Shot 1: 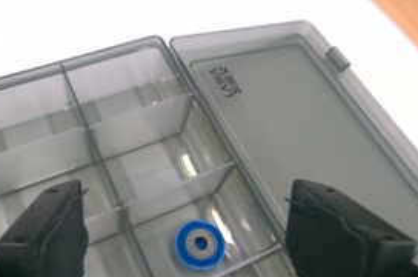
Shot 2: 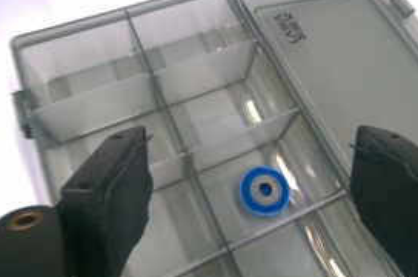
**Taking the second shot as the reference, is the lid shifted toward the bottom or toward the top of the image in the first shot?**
Toward the bottom.

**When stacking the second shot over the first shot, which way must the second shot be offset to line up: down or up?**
Down.

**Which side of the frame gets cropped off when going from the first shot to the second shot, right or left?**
Right.

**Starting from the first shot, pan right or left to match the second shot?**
Left.

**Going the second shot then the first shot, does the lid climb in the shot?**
No.

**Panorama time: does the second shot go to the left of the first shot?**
Yes.

